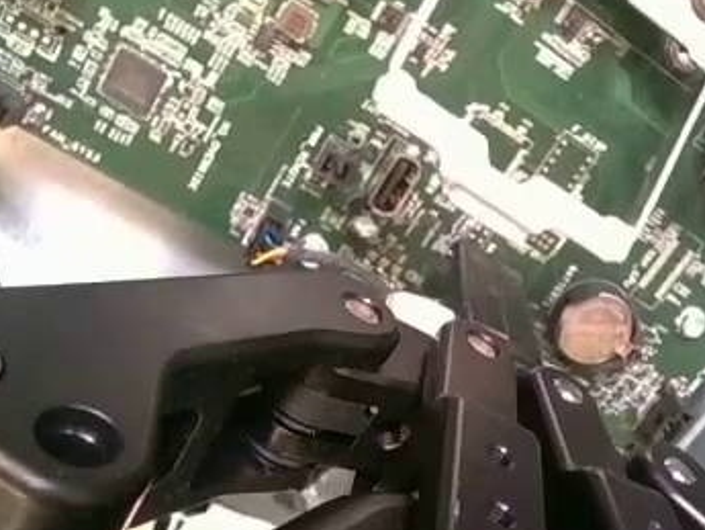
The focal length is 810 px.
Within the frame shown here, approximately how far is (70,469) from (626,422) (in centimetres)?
17.9

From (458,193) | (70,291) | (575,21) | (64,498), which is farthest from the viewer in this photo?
(575,21)

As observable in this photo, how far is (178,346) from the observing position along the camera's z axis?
8.7 centimetres

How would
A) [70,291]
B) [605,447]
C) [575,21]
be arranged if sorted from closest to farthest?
1. [70,291]
2. [605,447]
3. [575,21]

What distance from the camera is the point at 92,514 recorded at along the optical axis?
65 millimetres

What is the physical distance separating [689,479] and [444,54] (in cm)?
10.9

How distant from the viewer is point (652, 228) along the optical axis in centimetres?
19.5

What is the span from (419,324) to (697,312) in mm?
106

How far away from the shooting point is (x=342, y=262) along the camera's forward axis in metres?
0.196

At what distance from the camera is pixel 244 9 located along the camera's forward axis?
18.0cm

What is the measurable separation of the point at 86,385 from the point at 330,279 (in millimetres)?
46

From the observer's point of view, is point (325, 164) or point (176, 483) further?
point (325, 164)

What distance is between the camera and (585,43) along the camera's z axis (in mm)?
180

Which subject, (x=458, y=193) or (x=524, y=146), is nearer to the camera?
(x=458, y=193)

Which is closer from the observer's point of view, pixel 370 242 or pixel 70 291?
pixel 70 291

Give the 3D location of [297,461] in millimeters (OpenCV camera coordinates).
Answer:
(-7, 26, 107)

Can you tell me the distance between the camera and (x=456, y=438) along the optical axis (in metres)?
0.091

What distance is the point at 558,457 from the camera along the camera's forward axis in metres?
0.105

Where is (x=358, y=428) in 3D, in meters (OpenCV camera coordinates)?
(0.001, 0.022, 0.110)

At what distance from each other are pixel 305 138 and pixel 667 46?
3.34 inches

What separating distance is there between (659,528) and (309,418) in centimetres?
4.6

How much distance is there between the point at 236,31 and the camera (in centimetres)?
18.1

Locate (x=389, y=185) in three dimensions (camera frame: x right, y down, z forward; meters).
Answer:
(0.008, -0.017, 0.180)
